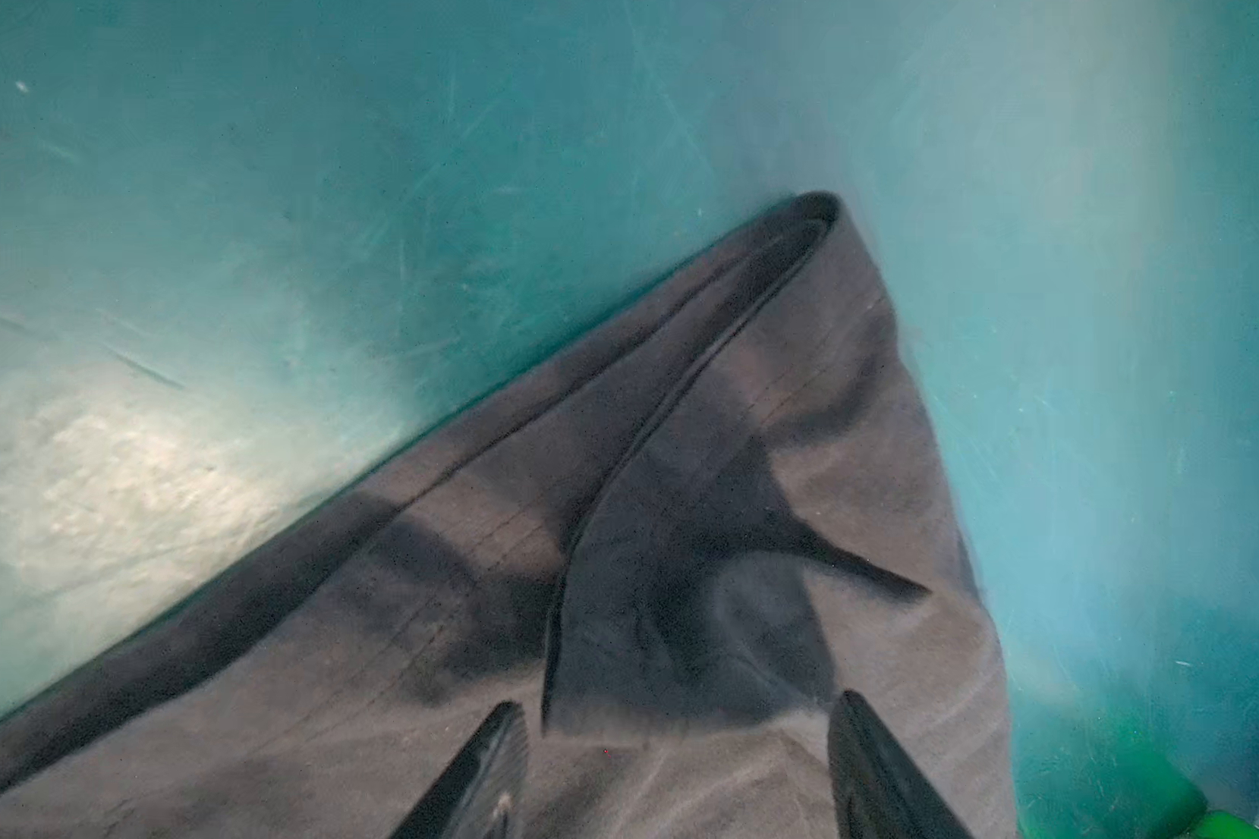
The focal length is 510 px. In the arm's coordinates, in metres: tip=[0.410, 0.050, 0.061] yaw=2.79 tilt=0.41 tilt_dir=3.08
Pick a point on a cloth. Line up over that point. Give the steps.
Cloth: at (662, 549)
Spot straight below the gripper: (599, 550)
Offset right in the image ≈ 0.018 m
Offset up in the image ≈ -0.004 m
Image right, in the arm's axes = (cos(yaw), sin(yaw)) = (cos(2.79), sin(2.79)) = (-0.939, 0.344)
Image up, in the arm's axes = (-sin(yaw), cos(yaw)) = (-0.344, -0.939)
Move = offset right × image right + offset up × image up = 0.018 × (-0.939, 0.344) + (-0.004) × (-0.344, -0.939) = (-0.016, 0.010) m
New position = tip + move = (0.410, 0.050) + (-0.016, 0.010) = (0.394, 0.060) m
Length of the move = √((-0.016)² + 0.010²) = 0.019 m
Lined up before the move (within 0.02 m)? 0.019 < 0.02, so yes
